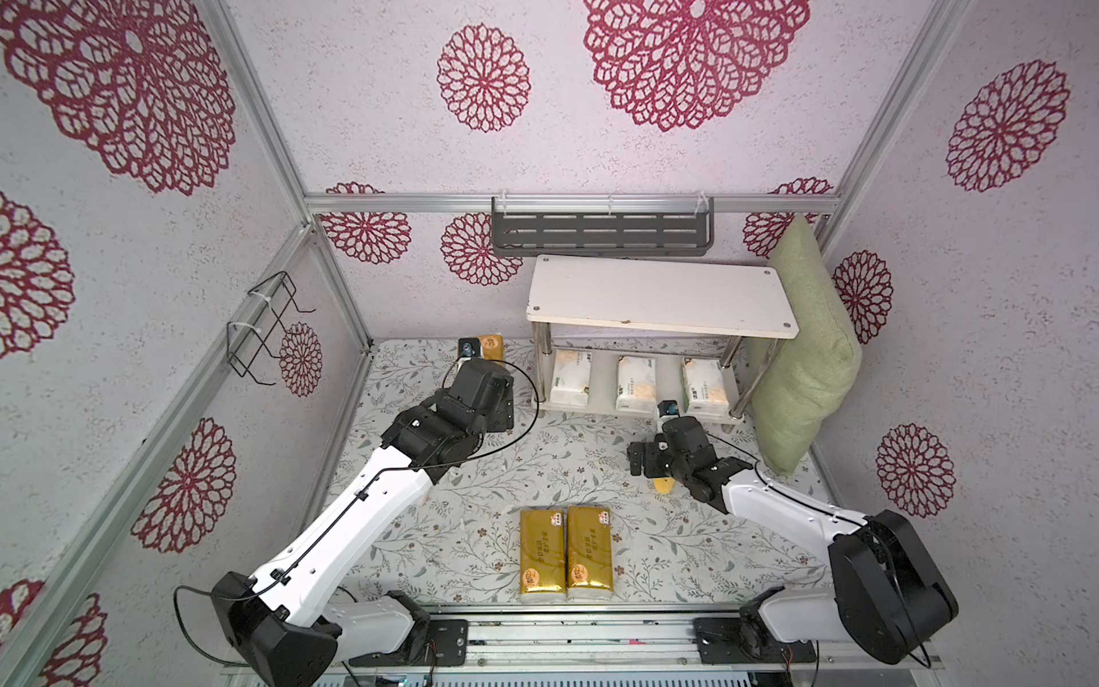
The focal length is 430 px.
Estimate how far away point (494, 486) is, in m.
0.953
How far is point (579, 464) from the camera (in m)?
0.990
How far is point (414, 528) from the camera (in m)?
0.896
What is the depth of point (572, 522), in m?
0.828
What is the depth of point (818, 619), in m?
0.543
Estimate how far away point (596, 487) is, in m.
0.950
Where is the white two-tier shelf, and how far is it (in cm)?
(740, 301), 82.6 cm
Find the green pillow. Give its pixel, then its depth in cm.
(802, 378), 77.6 cm
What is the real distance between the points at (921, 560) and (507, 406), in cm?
53.1
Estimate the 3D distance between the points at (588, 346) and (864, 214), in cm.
69.7
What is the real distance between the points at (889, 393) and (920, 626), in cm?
56.6
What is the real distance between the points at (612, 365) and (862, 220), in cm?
62.1
